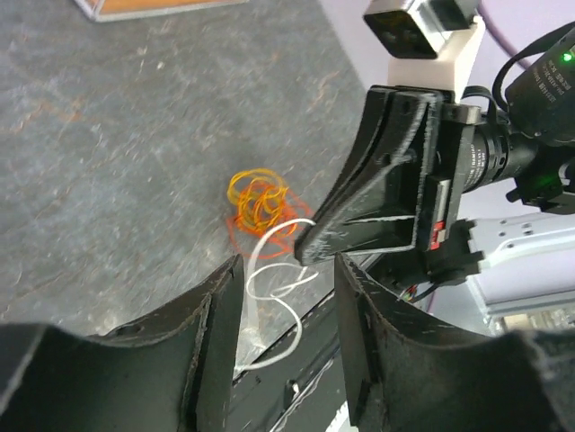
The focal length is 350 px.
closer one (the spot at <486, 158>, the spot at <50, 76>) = the spot at <486, 158>
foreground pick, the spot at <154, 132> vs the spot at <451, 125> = the spot at <451, 125>
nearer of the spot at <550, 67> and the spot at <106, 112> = the spot at <550, 67>
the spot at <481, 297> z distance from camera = 32.3 in
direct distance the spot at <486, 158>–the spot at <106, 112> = 13.6 in
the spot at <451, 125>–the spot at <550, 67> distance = 2.8 in
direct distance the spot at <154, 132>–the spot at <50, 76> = 4.1 in
